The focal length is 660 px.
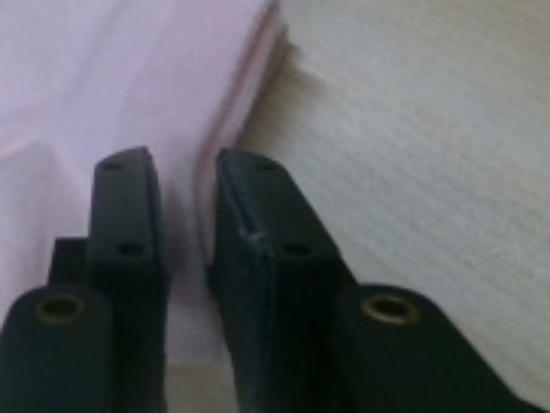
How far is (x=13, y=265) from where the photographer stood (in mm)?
105

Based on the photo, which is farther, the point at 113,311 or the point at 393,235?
the point at 393,235

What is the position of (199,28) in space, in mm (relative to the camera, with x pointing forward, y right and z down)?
(108, -13, -30)

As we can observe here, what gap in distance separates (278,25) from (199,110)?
2.6 cm

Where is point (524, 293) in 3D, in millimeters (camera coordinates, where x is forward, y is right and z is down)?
(110, 36, 13)

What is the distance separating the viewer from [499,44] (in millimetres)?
120

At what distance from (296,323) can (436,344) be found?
15 mm

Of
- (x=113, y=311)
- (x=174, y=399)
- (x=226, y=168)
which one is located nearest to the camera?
(x=113, y=311)

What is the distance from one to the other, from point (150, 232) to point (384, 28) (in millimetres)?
70

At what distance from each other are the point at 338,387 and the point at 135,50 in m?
0.067

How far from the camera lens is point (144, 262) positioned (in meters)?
0.070

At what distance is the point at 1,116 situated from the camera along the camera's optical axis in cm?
12.8

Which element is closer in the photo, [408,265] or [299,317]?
[299,317]

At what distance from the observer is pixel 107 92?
112 mm

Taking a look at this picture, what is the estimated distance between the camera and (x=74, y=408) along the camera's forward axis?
2.07 inches

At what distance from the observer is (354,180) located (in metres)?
0.120

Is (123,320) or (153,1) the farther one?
(153,1)

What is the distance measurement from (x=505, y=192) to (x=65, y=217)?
0.234 ft

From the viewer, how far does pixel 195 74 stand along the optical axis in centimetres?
10.6

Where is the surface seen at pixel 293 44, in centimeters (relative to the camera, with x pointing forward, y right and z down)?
(12.8, 0.3, -3.1)

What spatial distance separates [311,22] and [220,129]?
0.123 ft

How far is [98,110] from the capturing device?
11.1cm

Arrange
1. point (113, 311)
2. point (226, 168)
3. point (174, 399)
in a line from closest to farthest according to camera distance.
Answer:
point (113, 311) < point (226, 168) < point (174, 399)
